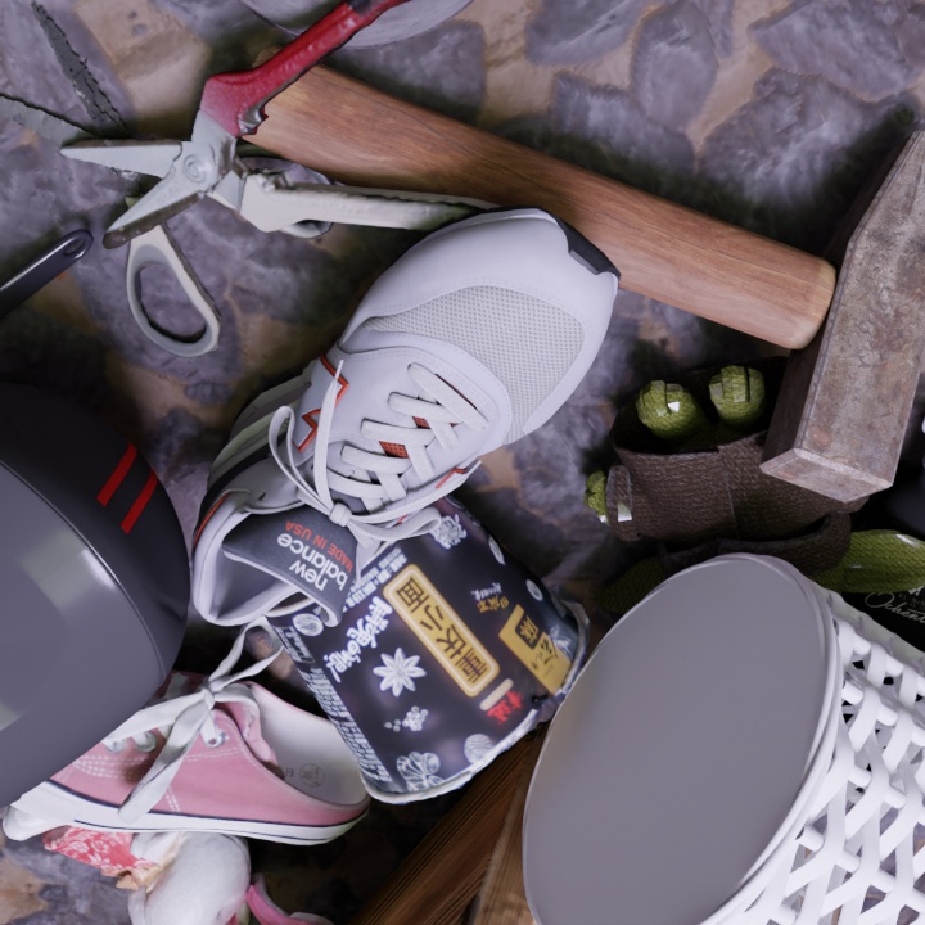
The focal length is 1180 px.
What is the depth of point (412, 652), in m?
0.514
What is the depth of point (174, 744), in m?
0.572
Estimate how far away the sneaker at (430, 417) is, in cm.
47.8
